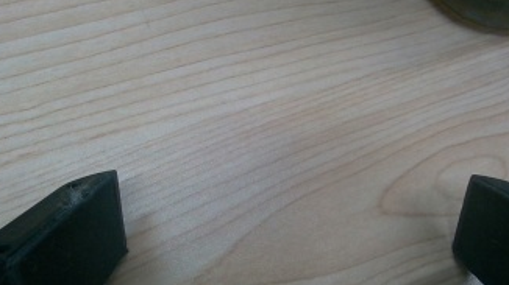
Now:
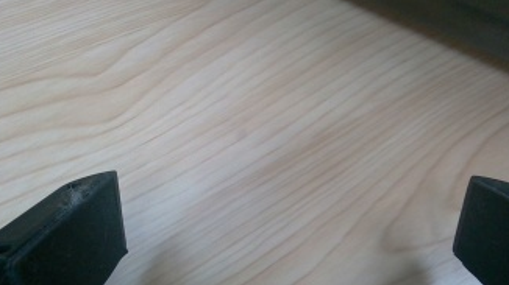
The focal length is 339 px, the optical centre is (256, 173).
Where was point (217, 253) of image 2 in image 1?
[470, 89]
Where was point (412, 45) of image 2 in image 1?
out of view
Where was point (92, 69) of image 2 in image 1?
out of view
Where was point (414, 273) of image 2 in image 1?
out of view
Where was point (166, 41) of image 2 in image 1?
out of view
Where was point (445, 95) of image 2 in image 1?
out of view
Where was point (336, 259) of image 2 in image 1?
out of view
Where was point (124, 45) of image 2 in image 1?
out of view
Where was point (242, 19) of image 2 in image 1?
out of view
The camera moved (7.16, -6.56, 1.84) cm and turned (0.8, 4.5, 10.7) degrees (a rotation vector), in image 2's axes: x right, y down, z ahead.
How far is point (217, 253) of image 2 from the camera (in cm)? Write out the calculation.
In image 1: (470, 89)
Lens distortion: small
Corrected for the turn = (470, 89) rotated by (-0.8, -4.5, -10.7) degrees = (416, 63)
Parallax in x = 416 - 217 = 199 px
Pixels from centre = 416 - 256 = 160 px
Depth = (focal length * move right - pixels from centre * move ahead) / parallax = (339 * 7.16 - 160 * 1.84) / 199 = (2427.24 - 294.4) / 199 = 2132.84 / 199 = 10.7 cm
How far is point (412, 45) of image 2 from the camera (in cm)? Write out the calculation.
In image 1: out of view, so can't triangulate
Depth ≈ 14.5 cm
